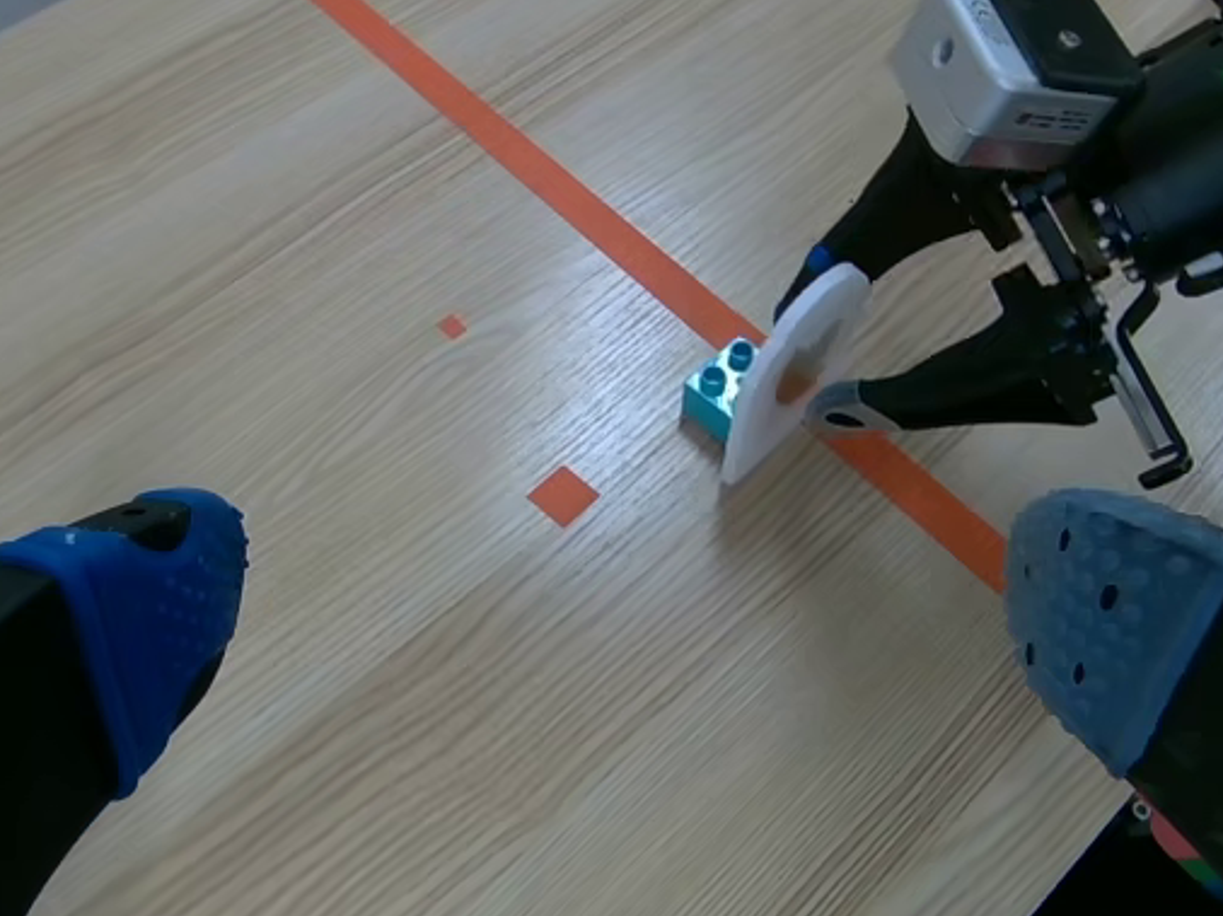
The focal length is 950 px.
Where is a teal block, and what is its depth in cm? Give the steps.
Location: (714, 387)
Opposite edges: (701, 426), (727, 346)
Span in the image = √((727 - 701)² + (426 - 346)²) = 84 px
Real span ≈ 3.2 cm
Distance from the camera = focal length · real span / span in the image = 950 · 3.2 / 84 = 36.2 cm
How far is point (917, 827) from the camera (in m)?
0.308
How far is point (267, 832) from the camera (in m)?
0.310
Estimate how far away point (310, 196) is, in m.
0.426
